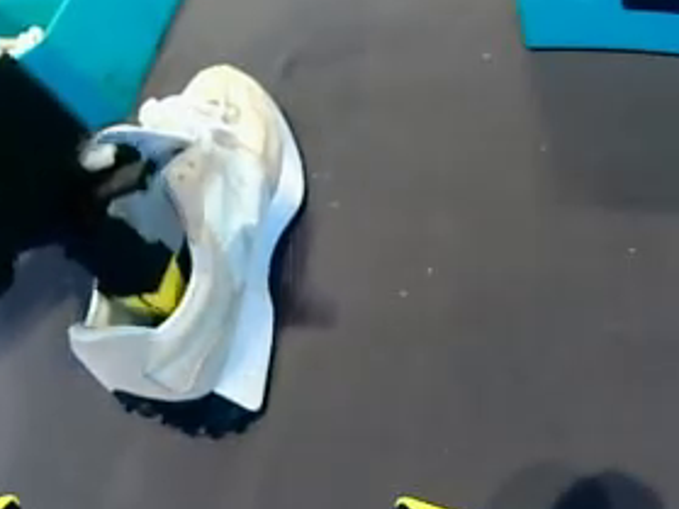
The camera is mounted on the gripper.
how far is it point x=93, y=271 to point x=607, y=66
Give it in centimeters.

Estimated: 38.3 centimeters.

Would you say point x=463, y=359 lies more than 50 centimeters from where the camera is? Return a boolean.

false

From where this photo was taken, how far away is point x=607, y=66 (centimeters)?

I'd say 33.5 centimeters.

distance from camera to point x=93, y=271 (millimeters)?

Point x=93, y=271 sits about 251 millimeters away.

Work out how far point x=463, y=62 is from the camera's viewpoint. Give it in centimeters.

Around 38.4 centimeters.

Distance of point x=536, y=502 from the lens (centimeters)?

Estimated at 23.5 centimeters.

